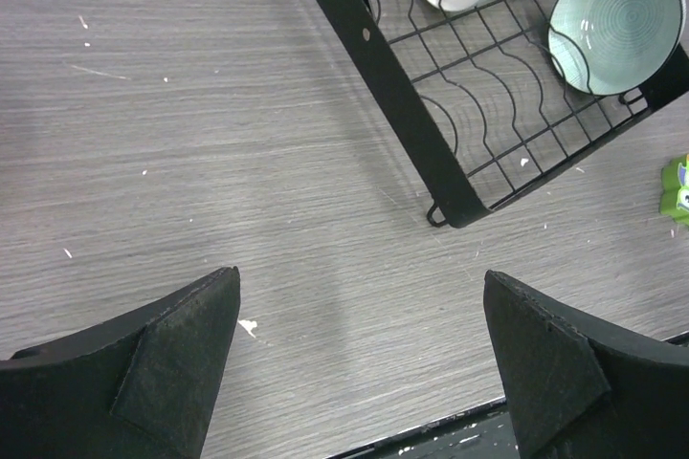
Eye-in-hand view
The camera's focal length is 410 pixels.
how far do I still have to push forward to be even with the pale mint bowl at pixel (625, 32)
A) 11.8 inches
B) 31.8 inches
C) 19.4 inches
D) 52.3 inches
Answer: A
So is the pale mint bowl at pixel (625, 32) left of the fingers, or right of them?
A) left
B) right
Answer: B
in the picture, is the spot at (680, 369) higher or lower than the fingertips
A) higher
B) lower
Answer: B
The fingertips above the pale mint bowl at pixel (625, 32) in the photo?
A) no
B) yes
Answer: A
